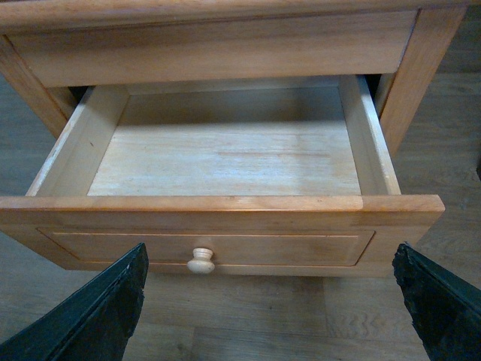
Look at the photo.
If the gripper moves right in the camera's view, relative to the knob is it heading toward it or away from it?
away from it
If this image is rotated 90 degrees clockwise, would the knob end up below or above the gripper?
above
